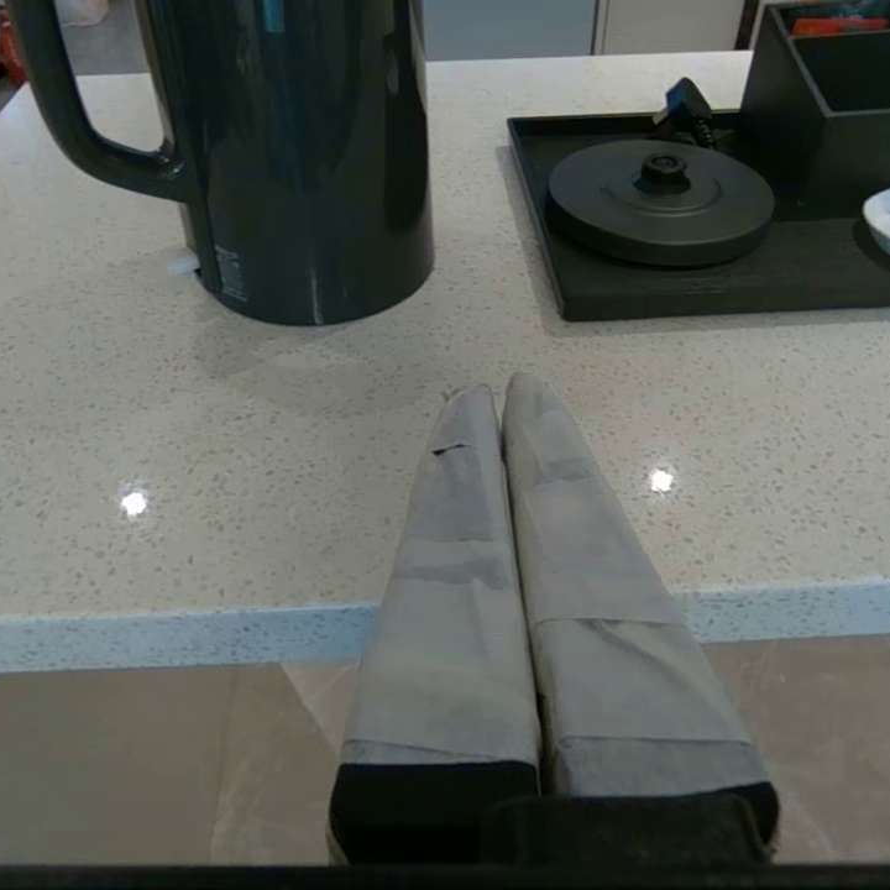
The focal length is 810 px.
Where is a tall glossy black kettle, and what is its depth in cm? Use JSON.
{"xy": [289, 162], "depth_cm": 36.8}
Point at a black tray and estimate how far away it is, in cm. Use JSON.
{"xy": [822, 267], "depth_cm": 46.9}
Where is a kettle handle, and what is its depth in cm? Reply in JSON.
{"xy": [141, 171], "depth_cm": 36.2}
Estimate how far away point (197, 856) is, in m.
1.042
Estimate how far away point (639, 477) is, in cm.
35.9
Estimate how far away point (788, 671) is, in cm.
122.0
